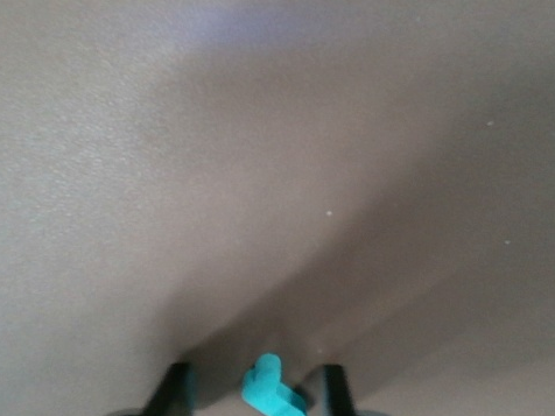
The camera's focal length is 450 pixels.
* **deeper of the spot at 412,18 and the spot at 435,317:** the spot at 435,317
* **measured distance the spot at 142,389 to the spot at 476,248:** 0.123 m
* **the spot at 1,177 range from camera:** 0.140 m
